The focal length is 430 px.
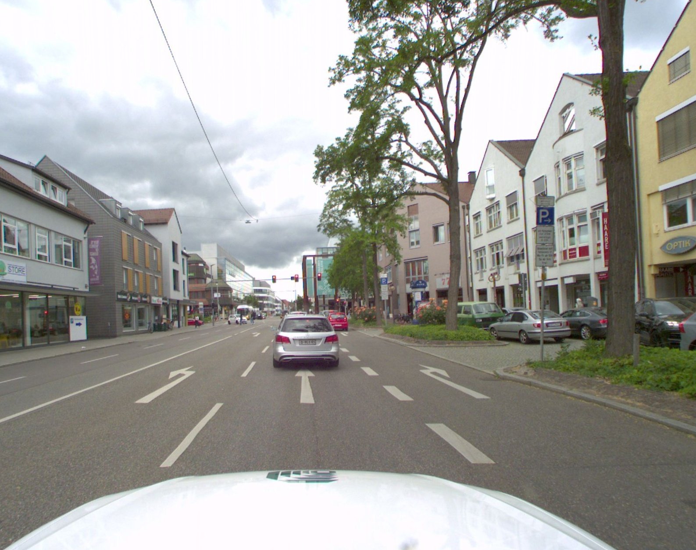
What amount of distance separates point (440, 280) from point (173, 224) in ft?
102

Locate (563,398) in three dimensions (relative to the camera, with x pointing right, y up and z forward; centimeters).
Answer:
(350, -204, 743)

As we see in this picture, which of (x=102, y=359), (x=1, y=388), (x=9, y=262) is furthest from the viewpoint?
(x=9, y=262)

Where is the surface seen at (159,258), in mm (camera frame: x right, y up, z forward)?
(-19124, 1646, 40898)

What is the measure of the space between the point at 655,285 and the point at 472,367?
660 inches

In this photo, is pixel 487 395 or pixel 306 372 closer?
pixel 487 395

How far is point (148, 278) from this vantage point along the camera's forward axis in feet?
122

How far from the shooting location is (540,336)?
1826 cm

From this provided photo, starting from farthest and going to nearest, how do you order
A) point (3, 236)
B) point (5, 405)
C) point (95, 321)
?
point (95, 321)
point (3, 236)
point (5, 405)

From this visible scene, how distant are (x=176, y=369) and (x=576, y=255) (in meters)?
25.8

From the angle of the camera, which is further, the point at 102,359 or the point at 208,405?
the point at 102,359

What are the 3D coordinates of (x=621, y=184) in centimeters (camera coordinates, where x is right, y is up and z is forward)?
(554, 180, 981)

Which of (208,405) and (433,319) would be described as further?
(433,319)

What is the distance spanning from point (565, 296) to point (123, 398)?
2940cm

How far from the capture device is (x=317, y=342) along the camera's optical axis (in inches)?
426

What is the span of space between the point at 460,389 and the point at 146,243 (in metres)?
36.2

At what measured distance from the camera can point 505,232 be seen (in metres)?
37.8

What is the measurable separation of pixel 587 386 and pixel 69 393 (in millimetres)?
9582

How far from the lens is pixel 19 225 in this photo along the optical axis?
20116 mm

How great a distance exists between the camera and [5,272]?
1699cm

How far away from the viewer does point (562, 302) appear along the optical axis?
99.6ft

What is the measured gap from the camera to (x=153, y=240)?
1556 inches

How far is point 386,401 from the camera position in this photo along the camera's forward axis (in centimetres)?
716
